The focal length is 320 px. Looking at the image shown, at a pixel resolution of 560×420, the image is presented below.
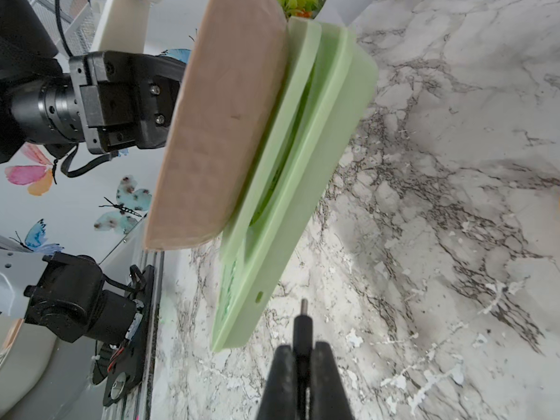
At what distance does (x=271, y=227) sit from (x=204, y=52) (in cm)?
6.3

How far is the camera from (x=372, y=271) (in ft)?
0.95

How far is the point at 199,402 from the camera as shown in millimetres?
360

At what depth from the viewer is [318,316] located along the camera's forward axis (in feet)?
1.01

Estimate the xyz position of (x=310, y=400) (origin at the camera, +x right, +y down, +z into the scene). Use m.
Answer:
(0.008, 0.043, 0.081)

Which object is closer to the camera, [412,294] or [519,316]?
[519,316]

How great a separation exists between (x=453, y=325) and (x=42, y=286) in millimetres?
460

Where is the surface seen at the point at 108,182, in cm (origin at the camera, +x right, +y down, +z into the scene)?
(-37.7, -5.9, 71.4)

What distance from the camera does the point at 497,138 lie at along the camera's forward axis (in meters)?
0.27

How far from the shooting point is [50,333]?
2.338 feet

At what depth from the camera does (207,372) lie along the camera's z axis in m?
0.37

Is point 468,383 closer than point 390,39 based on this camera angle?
Yes

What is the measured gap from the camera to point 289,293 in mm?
347

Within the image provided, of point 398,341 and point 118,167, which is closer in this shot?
point 398,341

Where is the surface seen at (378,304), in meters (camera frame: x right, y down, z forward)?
(0.084, 0.073, 0.272)

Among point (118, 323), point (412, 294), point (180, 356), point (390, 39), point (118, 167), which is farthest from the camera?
point (118, 167)

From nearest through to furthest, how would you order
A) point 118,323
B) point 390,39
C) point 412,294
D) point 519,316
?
1. point 519,316
2. point 412,294
3. point 390,39
4. point 118,323

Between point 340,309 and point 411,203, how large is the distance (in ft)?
0.37

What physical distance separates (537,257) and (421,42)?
0.31 meters

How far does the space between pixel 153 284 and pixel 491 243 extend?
507mm

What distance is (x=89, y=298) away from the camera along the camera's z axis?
45.1 cm

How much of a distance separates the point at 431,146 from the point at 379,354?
191mm

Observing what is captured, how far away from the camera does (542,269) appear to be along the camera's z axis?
0.21 meters
